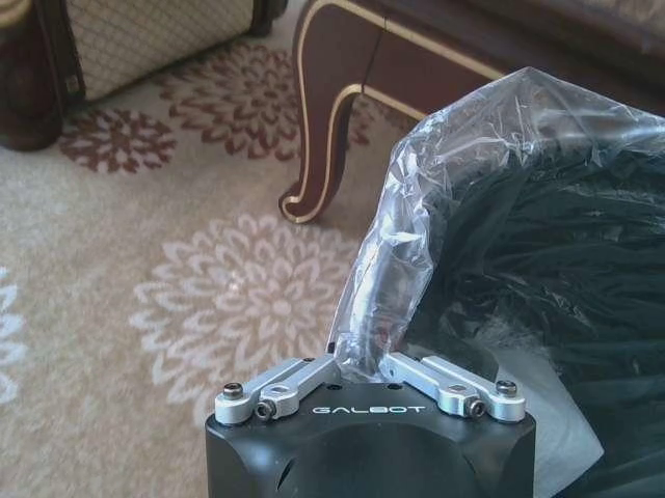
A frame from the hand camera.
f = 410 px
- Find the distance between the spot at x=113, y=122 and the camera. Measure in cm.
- 85.6 centimetres
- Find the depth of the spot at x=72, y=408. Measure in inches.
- 19.9 inches
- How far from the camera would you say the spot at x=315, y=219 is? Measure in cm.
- 83.3 centimetres
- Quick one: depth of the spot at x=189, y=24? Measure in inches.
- 37.5 inches
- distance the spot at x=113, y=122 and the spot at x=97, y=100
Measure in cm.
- 8.6 centimetres
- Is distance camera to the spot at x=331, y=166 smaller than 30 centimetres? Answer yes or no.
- No
